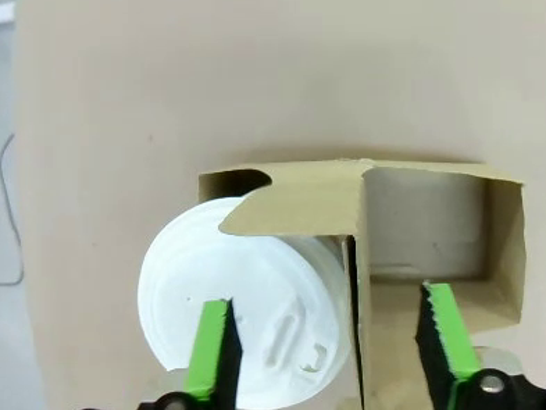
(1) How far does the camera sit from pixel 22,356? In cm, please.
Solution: 151.0 cm.
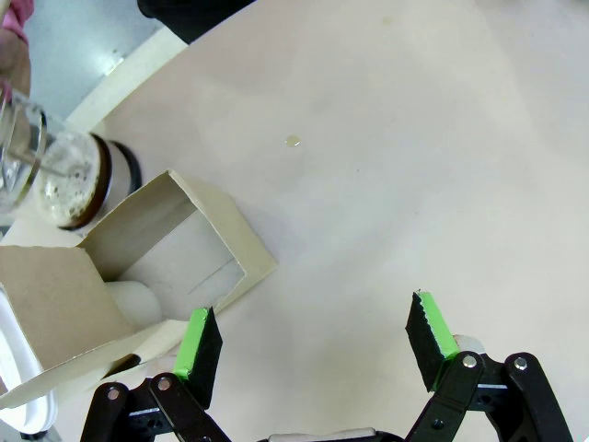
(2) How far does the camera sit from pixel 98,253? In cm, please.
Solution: 23.4 cm.
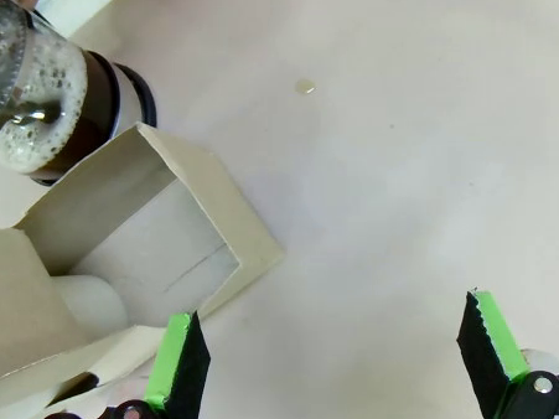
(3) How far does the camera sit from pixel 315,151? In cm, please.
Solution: 27.9 cm.
